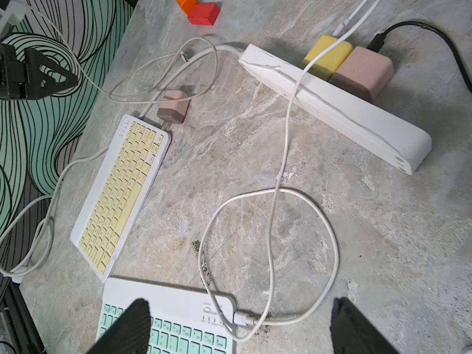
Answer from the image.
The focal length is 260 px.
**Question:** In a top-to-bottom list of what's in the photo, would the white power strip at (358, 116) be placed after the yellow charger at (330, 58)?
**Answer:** Yes

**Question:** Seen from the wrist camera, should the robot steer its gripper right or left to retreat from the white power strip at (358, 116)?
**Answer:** Left

